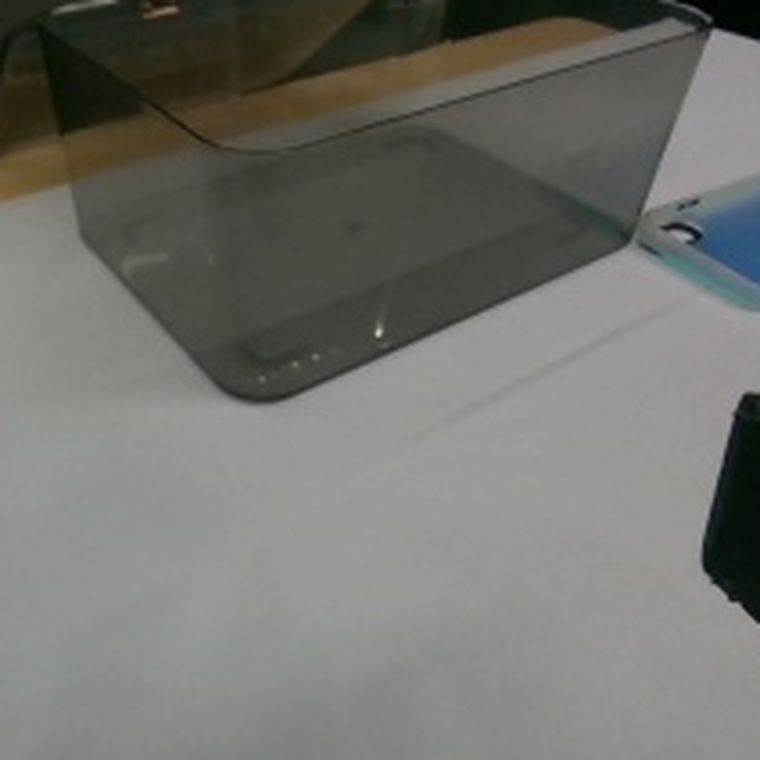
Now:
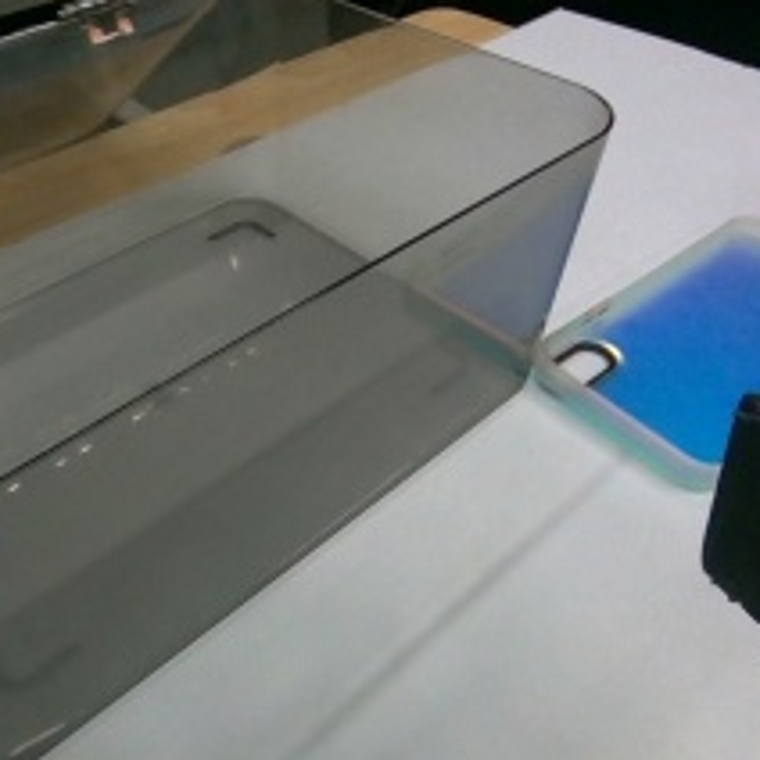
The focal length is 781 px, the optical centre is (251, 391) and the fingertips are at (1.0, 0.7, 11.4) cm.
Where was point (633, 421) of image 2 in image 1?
[717, 263]
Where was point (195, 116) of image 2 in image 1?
[360, 79]
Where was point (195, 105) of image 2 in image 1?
[358, 71]
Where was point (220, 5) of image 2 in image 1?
out of view
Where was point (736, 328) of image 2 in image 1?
out of view
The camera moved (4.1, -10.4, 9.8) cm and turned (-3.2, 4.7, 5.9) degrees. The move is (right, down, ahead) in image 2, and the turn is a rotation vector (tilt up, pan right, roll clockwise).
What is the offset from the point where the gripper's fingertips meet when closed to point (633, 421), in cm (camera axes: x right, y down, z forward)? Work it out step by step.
Same point in image 1: (717, 263)
Lens distortion: small
With the camera's turn undone = (717, 263) rotated by (3.2, -4.7, -5.9) degrees = (622, 182)
Parallax in y = 182 - 421 = -239 px
Pixels from centre = 182 - 391 = -209 px
Depth = (focal length * move down - pixels from centre * move ahead) / parallax = (781 * (-10.4) - (-209) * 9.8) / (-239) = (-8122.4 - (-2048.2)) / (-239) = -6074.2 / (-239) = 25.4 cm
Right of the camera = (x - centre x) * depth / focal length = (633 - 251) * 25.4 / 781 = 12.4 cm
Down from the camera = (y - centre y) * depth / focal length = (421 - 391) * 25.4 / 781 = 1.0 cm
Offset = (right, down, depth) - fingertips = (12.4, 1.0, 25.4) - (1.0, 0.7, 11.4) = (11.4, 0.3, 14.0) cm
If I closed now, would that point be between the fingertips? no
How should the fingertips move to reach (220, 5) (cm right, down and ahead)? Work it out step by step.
Same point in image 1: out of view, so can't triangulate
Depth by eye ≈ 30.2 cm
Right of the camera = (x - centre x) * depth / focal length = (220 - 251) * 30.2 / 781 = -1.2 cm
Down from the camera = (y - centre y) * depth / focal length = (5 - 391) * 30.2 / 781 = -14.9 cm
Offset = (right, down, depth) - fingertips = (-1.2, -14.9, 30.2) - (1.0, 0.7, 11.4) = (-2.2, -15.6, 18.8) cm
If I closed now, would that point be between the fingertips? no
